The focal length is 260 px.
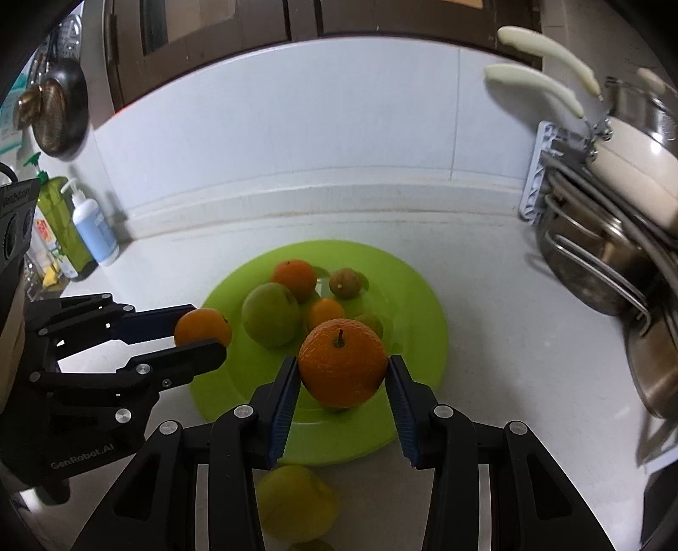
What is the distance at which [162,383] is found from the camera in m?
0.092

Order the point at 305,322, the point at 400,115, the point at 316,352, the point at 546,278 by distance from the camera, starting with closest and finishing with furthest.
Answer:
the point at 316,352, the point at 305,322, the point at 546,278, the point at 400,115

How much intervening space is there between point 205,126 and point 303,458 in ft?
1.305

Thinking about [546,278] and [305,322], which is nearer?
[305,322]

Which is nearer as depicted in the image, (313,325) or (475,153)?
(313,325)

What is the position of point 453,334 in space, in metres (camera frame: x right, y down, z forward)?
(0.097, 0.038, 0.213)

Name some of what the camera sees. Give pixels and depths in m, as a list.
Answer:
- yellow lemon [297, 502]: 0.096 m
- stem [340, 343]: 0.103 m
- plate [415, 297]: 0.221 m

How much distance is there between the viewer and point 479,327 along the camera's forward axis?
214mm

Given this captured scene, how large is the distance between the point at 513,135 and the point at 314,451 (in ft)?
1.416

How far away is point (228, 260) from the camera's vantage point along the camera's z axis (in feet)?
1.011

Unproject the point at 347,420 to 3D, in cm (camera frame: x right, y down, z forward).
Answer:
(0.3, 8.6, 15.9)

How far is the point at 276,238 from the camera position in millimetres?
331

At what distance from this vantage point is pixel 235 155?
1.021ft

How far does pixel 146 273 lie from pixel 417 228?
1.303 feet

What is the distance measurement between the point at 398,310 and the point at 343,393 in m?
0.131

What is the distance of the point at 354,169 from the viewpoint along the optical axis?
0.330 metres

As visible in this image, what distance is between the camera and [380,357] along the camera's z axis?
0.347ft

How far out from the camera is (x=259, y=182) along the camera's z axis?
34.2 cm
